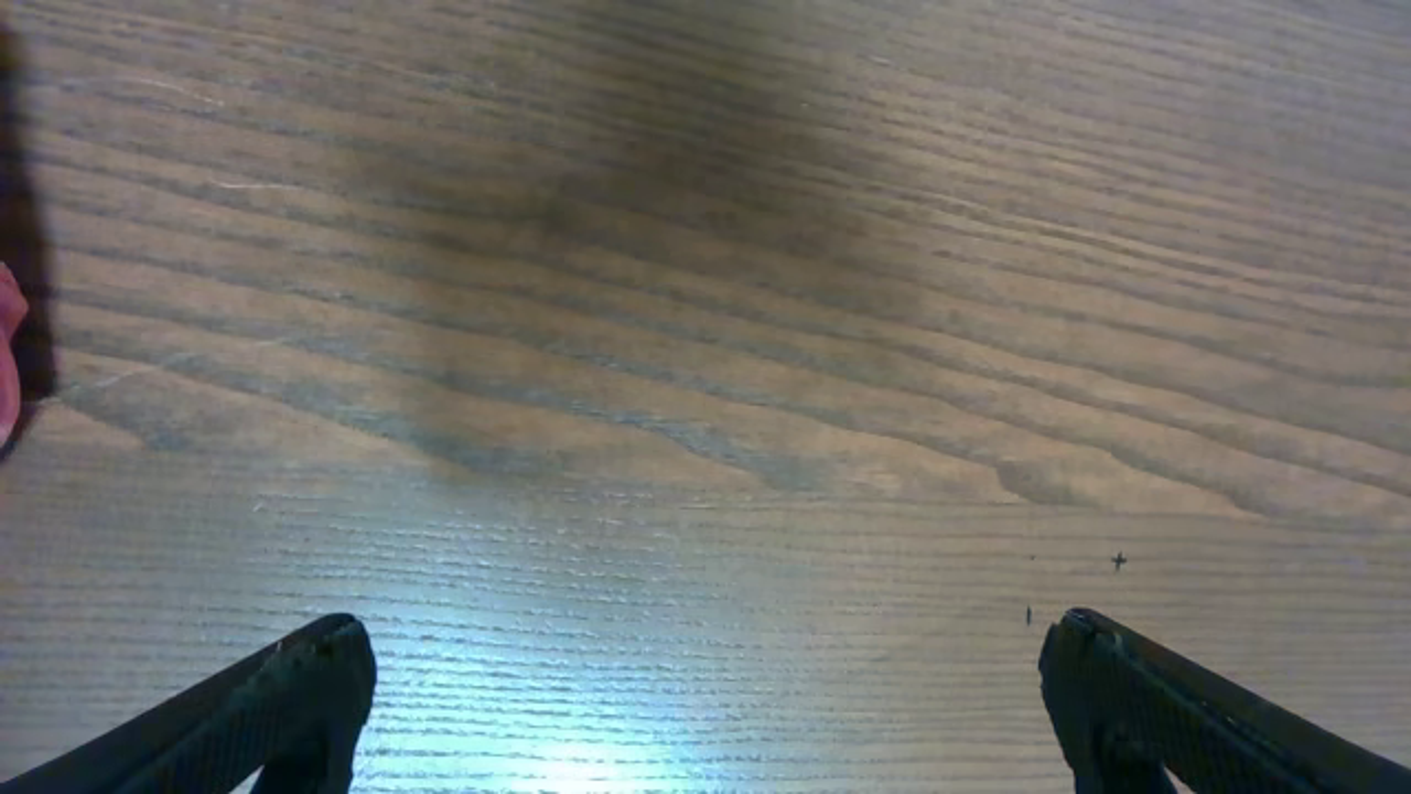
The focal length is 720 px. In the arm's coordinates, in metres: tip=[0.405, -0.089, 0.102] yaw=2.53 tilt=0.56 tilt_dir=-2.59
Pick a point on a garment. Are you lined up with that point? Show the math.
Garment: pixel (12, 301)
Spot straight below the gripper: (612, 538)
Gap right in the picture ~ -0.139 m
Gap up in the picture ~ 0.059 m
Picture right, in the arm's axes = (cos(yaw), sin(yaw)) = (cos(2.53), sin(2.53)) = (-0.819, 0.574)
Picture up, in the arm's axes = (-sin(yaw), cos(yaw)) = (-0.574, -0.819)
Move = gap right * picture right + gap up * picture up = -0.139 * (-0.819, 0.574) + 0.059 * (-0.574, -0.819) = (0.080, -0.128) m
New position = tip + move = (0.405, -0.089) + (0.080, -0.128) = (0.485, -0.217) m
Length of the move = sqrt(0.080**2 + (-0.128)**2) = 0.151 m
Lined up (within 0.02 m)? 0.151 >= 0.02, so no
